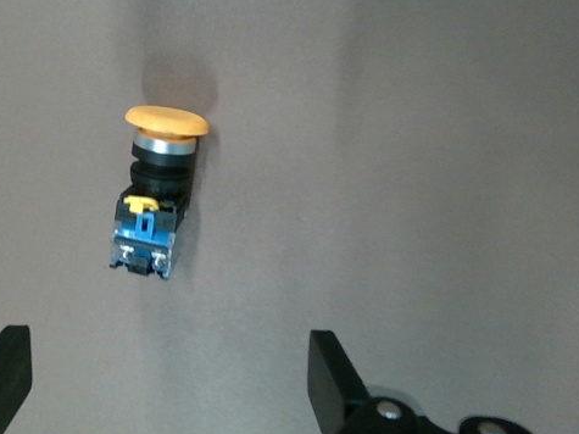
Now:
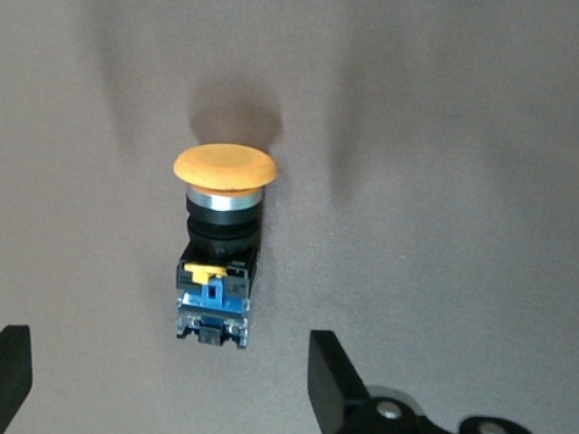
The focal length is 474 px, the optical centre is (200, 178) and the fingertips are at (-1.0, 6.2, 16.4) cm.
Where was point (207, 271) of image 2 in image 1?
[142, 201]
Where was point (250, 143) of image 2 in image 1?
[189, 109]
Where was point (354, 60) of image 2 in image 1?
[278, 51]
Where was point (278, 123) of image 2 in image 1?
[214, 96]
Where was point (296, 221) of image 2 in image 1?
[222, 180]
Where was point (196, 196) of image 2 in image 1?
[141, 140]
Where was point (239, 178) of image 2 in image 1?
[178, 125]
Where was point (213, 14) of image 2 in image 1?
[172, 0]
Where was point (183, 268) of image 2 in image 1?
[122, 202]
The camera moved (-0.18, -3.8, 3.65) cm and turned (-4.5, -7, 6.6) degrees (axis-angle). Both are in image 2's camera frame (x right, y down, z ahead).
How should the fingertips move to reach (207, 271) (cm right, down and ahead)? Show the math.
Match in image 1: (142, 201)
Lens distortion: small
With the camera's turn undone = (142, 201) rotated by (4.5, 7, -6.6) degrees = (201, 167)
Parallax in y = 167 - 271 = -104 px
Pixels from centre = 167 - 178 = -11 px
Depth = (focal length * move down - pixels from centre * move ahead) / parallax = (474 * (-3.8) - (-11) * 3.65) / (-104) = (-1801.2 - (-40.15)) / (-104) = -1761.05 / (-104) = 16.9 cm
Right of the camera = (x - centre x) * depth / focal length = (207 - 200) * 16.9 / 474 = 0.2 cm
Down from the camera = (y - centre y) * depth / focal length = (271 - 178) * 16.9 / 474 = 3.3 cm
Offset = (right, down, depth) - fingertips = (0.2, 3.3, 16.9) - (-1.0, 6.2, 16.4) = (1.2, -2.9, 0.5) cm
Between the fingers? no
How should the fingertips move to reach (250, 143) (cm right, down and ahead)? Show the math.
Match in image 1: (189, 109)
Lens distortion: small
With the camera's turn undone = (189, 109) rotated by (4.5, 7, -6.6) degrees = (237, 69)
Parallax in y = 69 - 143 = -74 px
Pixels from centre = 69 - 178 = -109 px
Depth = (focal length * move down - pixels from centre * move ahead) / parallax = (474 * (-3.8) - (-109) * 3.65) / (-74) = (-1801.2 - (-397.85)) / (-74) = -1403.35 / (-74) = 19.0 cm
Right of the camera = (x - centre x) * depth / focal length = (250 - 200) * 19.0 / 474 = 2.0 cm
Down from the camera = (y - centre y) * depth / focal length = (143 - 178) * 19.0 / 474 = -1.4 cm
Offset = (right, down, depth) - fingertips = (2.0, -1.4, 19.0) - (-1.0, 6.2, 16.4) = (3.0, -7.6, 2.6) cm
Between the fingers? no
